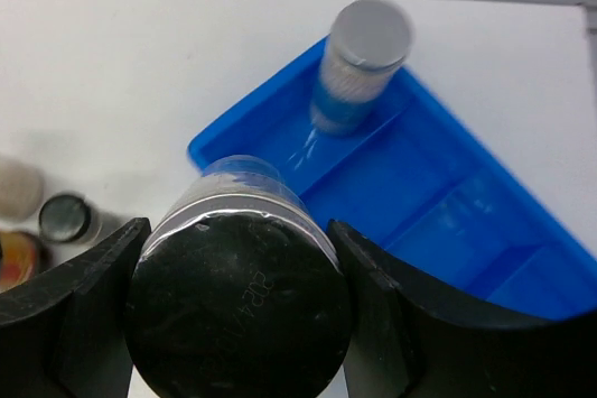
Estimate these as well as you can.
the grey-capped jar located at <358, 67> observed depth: 32 cm.
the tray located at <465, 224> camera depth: 43 cm.
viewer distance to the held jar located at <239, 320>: 10 cm.
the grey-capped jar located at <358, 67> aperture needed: 5 cm.
